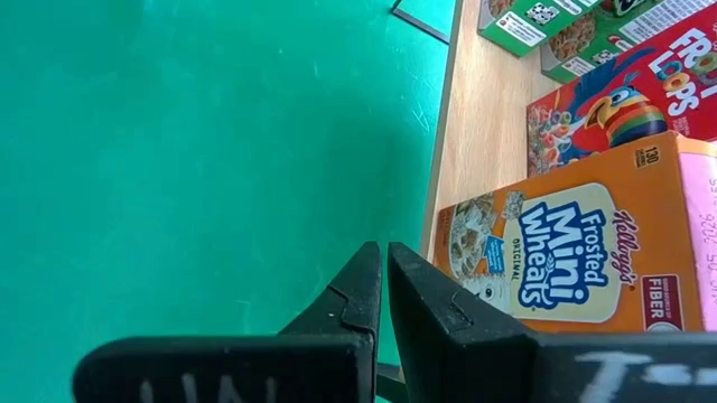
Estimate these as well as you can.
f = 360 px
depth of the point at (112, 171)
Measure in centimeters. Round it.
28 cm, roughly.
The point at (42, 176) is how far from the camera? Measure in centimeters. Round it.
It's about 26 cm away.
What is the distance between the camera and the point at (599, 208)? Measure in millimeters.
Approximately 127 mm.
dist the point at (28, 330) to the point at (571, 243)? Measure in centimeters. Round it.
Straight line: 32 cm.
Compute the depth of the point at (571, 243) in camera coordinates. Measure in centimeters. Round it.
About 13 cm.
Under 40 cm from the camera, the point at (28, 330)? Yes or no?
yes
